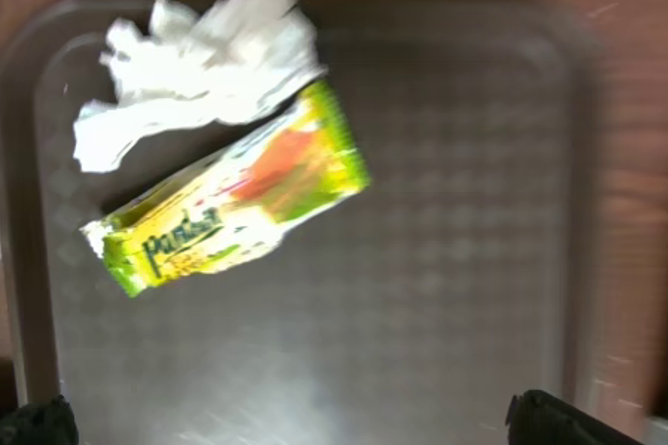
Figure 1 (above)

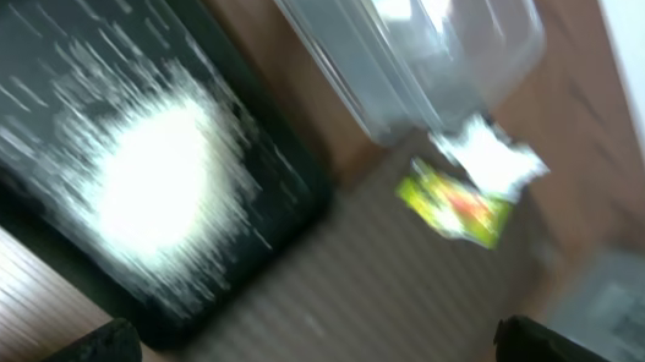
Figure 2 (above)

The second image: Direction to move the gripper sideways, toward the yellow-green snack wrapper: right.
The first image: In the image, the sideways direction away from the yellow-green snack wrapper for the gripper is right.
